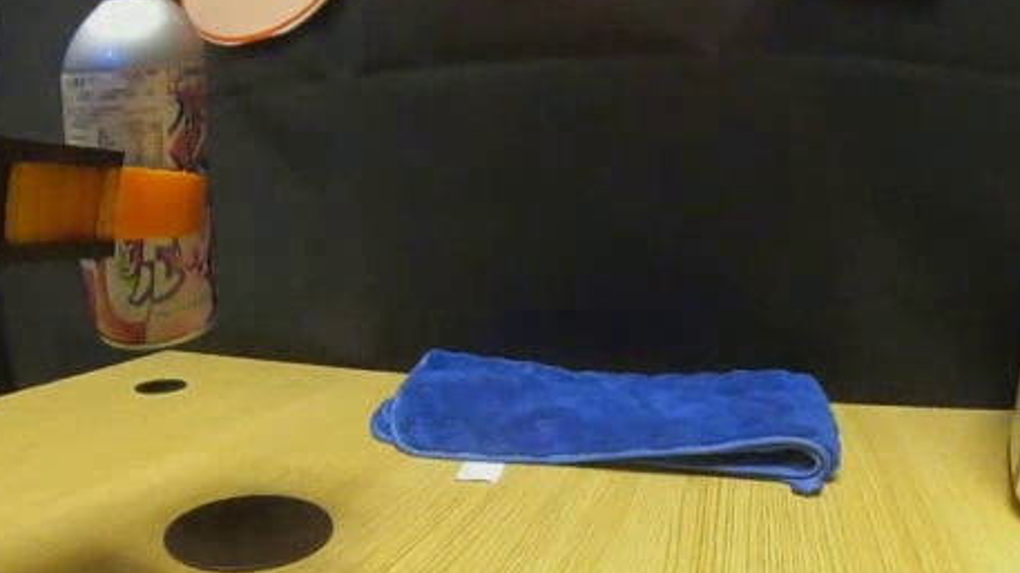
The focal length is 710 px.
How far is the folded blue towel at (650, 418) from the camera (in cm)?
51.5
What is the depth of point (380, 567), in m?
0.34
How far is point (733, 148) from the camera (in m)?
0.51
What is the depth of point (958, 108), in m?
0.43
